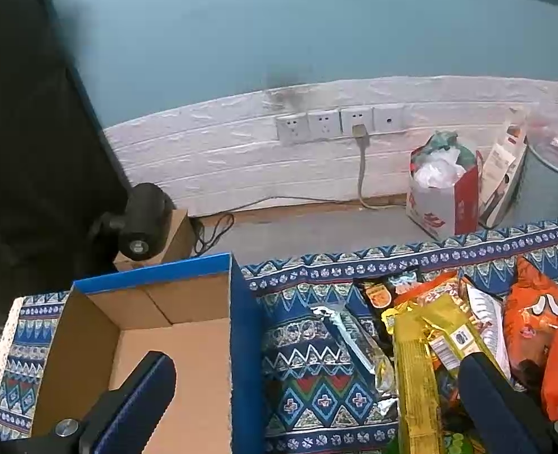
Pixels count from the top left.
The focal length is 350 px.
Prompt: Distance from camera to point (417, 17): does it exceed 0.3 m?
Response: Yes.

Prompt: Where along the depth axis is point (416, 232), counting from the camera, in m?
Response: Approximately 0.966 m.

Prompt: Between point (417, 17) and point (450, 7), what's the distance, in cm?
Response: Approximately 9.0 cm.

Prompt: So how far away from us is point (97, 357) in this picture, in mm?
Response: Approximately 386 mm.

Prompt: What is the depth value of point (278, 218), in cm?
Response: Approximately 110.5 cm.

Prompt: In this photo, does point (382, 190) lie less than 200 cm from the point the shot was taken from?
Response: Yes.

